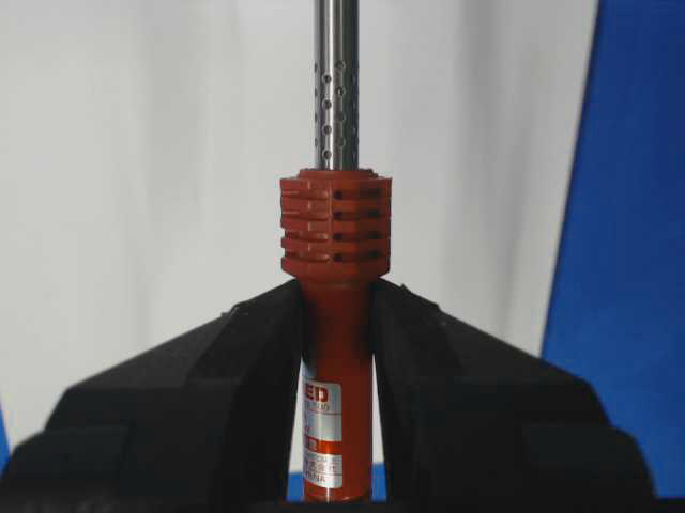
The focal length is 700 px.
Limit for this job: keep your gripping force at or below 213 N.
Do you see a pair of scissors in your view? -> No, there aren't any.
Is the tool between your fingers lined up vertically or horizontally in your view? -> Vertically.
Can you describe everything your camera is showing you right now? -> A tool with a red handle, a ribbed red collar and a perforated metal shaft, which looks like a soldering iron, runs down the middle of the view between two dark gripper fingers. Behind it is a plain whitish surface, with blue areas at the right and along the lower edges.
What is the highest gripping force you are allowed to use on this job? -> The highest gripping force allowed is 213 N.
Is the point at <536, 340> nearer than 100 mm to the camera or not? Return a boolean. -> False
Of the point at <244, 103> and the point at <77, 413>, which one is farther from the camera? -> point at <244, 103>
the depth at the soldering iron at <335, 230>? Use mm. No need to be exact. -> 145
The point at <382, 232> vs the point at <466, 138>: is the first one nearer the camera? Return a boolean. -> True
